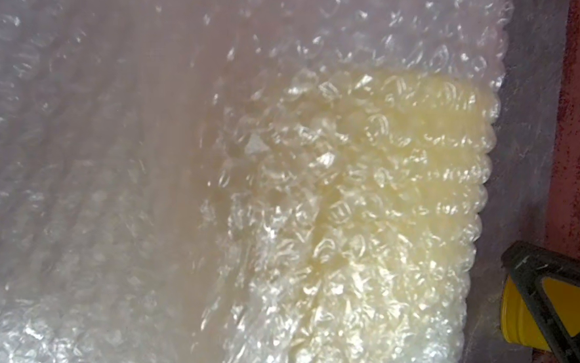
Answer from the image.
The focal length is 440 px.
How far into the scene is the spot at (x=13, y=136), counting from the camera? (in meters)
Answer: ~0.119 m.
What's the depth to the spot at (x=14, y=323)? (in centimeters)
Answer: ~11.8 cm.
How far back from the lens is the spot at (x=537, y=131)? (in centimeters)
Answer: ~59.7 cm.
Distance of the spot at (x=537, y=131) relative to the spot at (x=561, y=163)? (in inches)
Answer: ~4.8 in.
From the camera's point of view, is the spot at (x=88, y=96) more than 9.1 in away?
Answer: No.
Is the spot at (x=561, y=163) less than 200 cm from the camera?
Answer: Yes.
